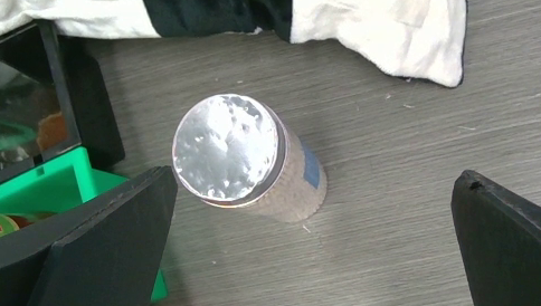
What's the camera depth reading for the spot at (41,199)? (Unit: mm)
Roughly 376 millimeters.
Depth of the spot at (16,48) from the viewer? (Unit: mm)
Roughly 394 millimeters.
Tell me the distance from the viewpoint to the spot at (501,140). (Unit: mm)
Roughly 348 millimeters.
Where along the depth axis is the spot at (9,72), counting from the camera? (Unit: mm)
Roughly 333 millimeters.
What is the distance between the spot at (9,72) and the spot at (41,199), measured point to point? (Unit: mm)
Roughly 98 millimeters.
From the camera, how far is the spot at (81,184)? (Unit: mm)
Roughly 343 millimeters.
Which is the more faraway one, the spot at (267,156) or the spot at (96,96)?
The spot at (96,96).
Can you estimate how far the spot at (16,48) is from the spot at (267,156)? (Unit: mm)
Roughly 265 millimeters.
